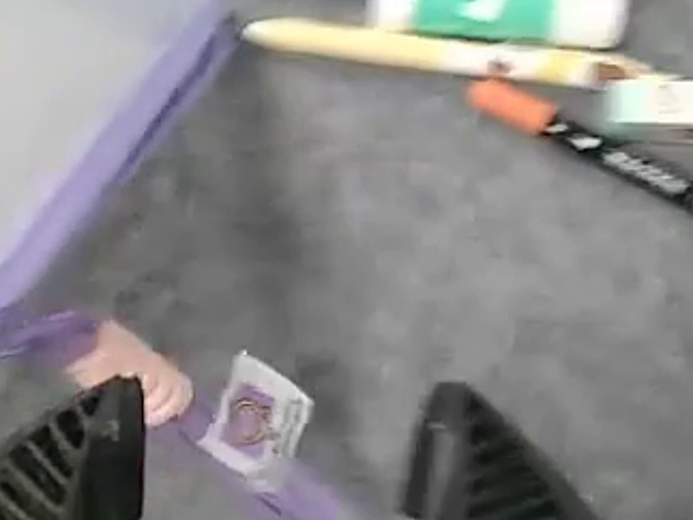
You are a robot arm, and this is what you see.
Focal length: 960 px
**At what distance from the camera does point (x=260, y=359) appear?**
around 30.7 cm

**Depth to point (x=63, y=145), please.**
around 32.8 cm

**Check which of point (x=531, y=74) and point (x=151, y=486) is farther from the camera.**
point (x=531, y=74)

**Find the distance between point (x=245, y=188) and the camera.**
around 32.6 cm

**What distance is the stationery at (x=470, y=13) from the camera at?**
around 33.3 cm

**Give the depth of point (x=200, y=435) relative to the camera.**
around 29.8 cm

